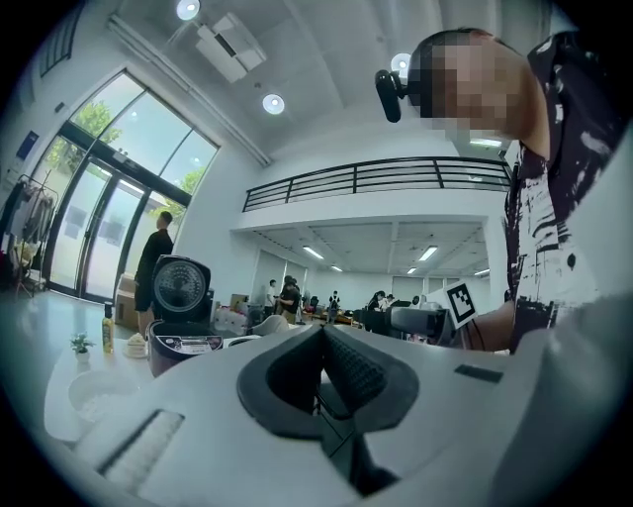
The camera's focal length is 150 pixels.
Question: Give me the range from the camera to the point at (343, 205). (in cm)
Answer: Approximately 246.6 cm.

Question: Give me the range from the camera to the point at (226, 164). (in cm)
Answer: Approximately 340.2 cm.

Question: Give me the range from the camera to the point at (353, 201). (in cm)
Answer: Approximately 241.0 cm.

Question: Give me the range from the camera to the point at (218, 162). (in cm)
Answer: Approximately 317.4 cm.

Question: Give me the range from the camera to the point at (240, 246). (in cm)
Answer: Approximately 393.7 cm.

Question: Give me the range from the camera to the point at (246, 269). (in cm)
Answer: Approximately 412.3 cm.

